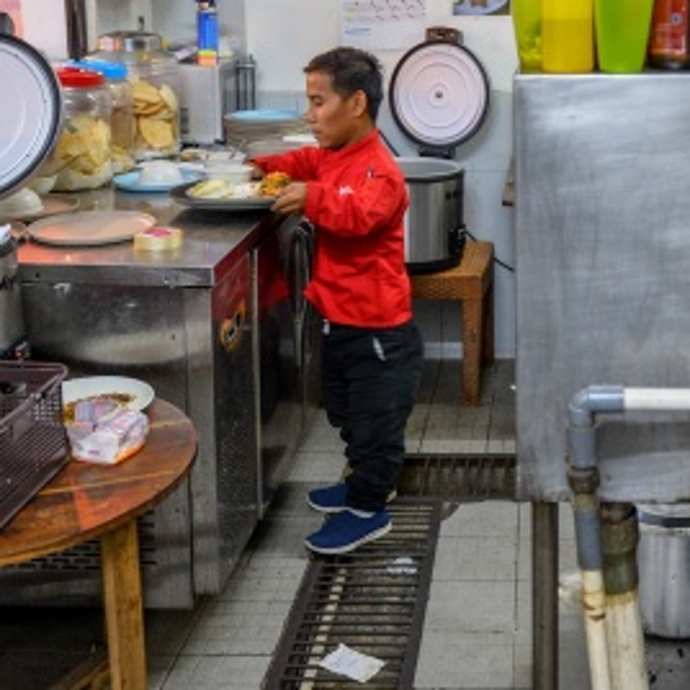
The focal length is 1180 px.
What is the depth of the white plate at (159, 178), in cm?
368.3
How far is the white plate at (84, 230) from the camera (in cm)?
311.1
